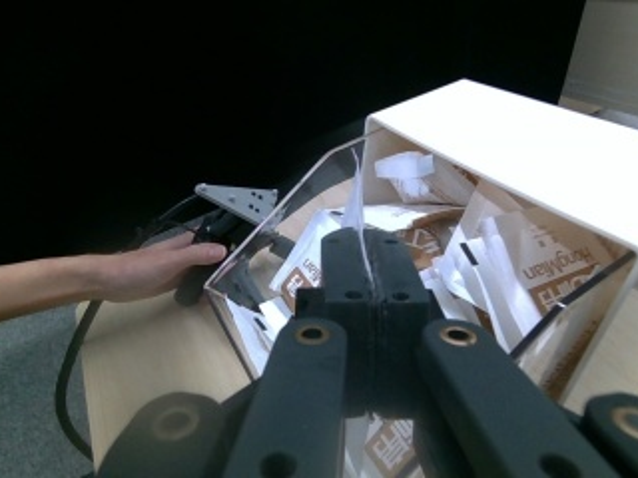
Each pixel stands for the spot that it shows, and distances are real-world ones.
The distance of the spot at pixel (457, 214) from the spot at pixel (447, 148) is about four centimetres.
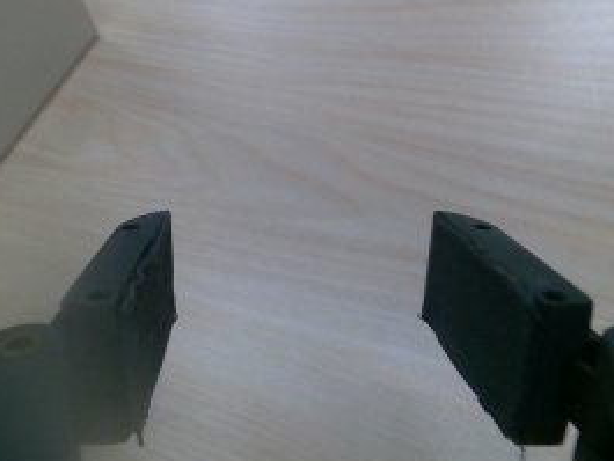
The distance of the spot at pixel (288, 3) from the spot at pixel (96, 170) is about thirteen centimetres.
